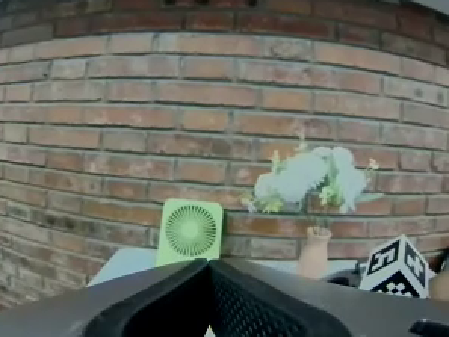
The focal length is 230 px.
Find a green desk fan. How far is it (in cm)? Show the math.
Pixel: (191, 228)
Endpoints: (161, 231), (221, 237)
Size in pixels = √((221 − 161)² + (237 − 231)²) = 60 px
Real size ≈ 13.1 cm
Depth = focal length × real size ÷ size in pixels = 230 × 13.1 ÷ 60 = 50.2 cm
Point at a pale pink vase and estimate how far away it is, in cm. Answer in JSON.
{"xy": [312, 263], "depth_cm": 39.2}
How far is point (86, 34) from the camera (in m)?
0.516
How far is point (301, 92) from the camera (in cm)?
48.0
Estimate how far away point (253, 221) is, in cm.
51.0
